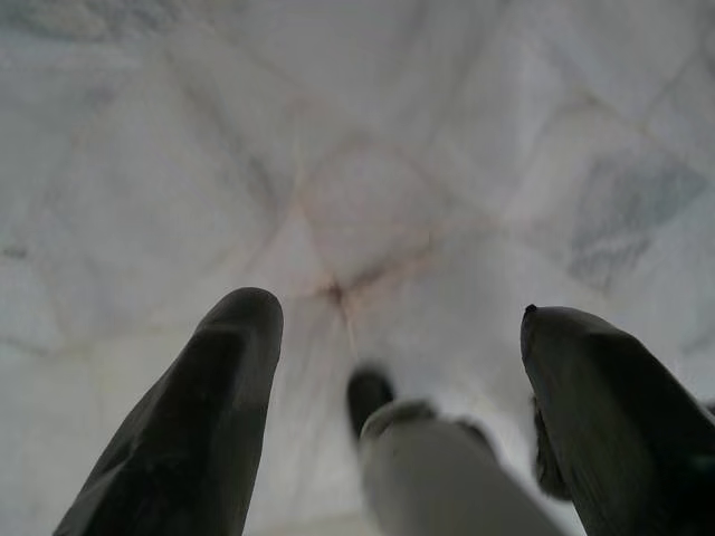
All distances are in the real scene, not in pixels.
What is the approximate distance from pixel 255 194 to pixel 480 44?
424mm

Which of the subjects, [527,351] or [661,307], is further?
[661,307]

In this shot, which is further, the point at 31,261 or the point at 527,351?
the point at 31,261

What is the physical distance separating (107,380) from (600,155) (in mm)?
823

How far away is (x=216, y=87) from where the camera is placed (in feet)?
2.225

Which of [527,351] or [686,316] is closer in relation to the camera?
[527,351]

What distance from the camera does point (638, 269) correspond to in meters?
0.696

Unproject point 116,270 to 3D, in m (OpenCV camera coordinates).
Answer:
(-0.359, 0.004, 0.663)

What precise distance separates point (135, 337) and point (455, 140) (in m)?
0.562

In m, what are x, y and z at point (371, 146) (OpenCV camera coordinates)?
(0.017, -0.184, 0.682)

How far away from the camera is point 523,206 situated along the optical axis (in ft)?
2.264

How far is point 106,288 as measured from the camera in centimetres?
66.1

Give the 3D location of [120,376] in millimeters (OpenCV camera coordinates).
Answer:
(-351, 159, 656)

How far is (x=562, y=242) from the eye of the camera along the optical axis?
27.23 inches

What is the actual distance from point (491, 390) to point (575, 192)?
0.333 meters

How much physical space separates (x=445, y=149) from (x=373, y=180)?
12.1 centimetres

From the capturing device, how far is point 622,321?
2.275 feet

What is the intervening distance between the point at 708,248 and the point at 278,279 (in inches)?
26.51

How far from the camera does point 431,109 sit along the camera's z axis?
68.9 centimetres

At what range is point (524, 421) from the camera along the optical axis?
0.674 metres

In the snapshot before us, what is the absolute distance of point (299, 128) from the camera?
679mm
